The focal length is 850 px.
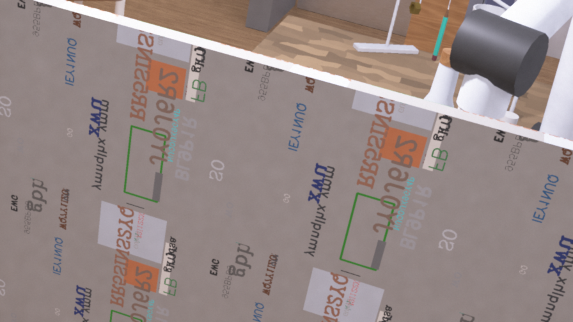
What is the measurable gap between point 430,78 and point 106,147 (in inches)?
47.05

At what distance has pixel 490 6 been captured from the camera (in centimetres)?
159.3

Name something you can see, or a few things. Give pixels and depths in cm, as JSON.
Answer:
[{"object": "pencil", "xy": [440, 36], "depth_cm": 176.9}]

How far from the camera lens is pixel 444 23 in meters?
1.756

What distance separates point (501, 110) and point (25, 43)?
522 millimetres

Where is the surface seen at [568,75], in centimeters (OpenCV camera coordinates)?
(41.2, -12.5, 123.3)

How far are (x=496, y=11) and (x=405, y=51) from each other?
0.416 meters

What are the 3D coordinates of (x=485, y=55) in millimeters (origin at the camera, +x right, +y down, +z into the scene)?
(218, -116, 930)

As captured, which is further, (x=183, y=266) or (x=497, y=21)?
(x=497, y=21)

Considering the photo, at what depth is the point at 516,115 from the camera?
4.791 ft

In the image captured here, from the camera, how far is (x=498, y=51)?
0.921 metres

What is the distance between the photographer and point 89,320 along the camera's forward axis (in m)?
0.914

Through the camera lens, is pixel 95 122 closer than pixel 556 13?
Yes

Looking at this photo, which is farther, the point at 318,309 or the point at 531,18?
the point at 531,18

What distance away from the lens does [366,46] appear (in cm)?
196.1

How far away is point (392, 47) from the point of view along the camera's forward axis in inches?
78.18

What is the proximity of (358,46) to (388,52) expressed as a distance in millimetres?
80

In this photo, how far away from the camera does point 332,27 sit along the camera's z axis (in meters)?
2.071
